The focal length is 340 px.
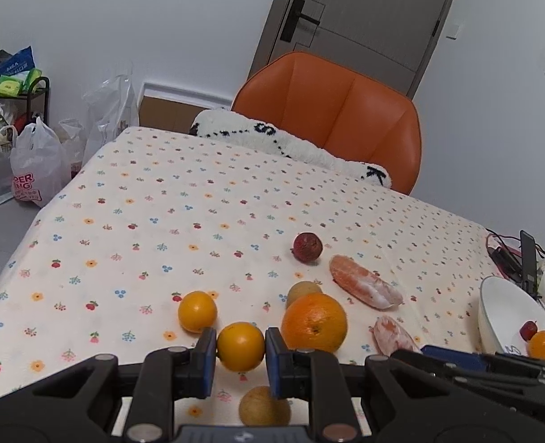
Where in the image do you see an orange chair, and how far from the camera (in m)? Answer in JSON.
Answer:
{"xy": [336, 105], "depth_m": 0.822}

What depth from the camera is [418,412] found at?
0.060 meters

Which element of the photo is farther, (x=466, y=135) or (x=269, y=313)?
(x=466, y=135)

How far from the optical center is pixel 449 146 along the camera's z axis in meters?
1.388

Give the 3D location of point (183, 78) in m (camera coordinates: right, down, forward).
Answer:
(-0.423, -0.717, 1.505)

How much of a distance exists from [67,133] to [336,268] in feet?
4.803

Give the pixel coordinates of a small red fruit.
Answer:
[529, 330]

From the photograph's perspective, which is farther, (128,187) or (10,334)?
(128,187)

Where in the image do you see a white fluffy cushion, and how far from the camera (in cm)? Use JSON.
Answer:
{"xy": [291, 145], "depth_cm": 74.8}

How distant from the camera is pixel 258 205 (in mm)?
348

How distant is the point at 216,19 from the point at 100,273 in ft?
5.037

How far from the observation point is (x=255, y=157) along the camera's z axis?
457 millimetres

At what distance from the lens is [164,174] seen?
0.341m

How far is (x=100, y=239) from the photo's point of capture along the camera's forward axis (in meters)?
0.228

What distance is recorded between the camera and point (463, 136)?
130.9cm

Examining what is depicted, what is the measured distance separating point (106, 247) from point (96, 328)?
2.90 inches

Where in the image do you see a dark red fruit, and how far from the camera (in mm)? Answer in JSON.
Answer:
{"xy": [308, 247], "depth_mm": 285}

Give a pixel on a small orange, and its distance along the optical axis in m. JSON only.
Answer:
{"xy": [241, 342], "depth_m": 0.133}

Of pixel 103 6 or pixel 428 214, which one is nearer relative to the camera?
pixel 428 214

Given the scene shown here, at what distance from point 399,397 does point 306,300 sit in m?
0.130

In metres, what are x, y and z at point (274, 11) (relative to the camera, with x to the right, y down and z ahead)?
(0.033, -1.004, 1.367)

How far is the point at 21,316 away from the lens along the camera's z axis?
0.150 m
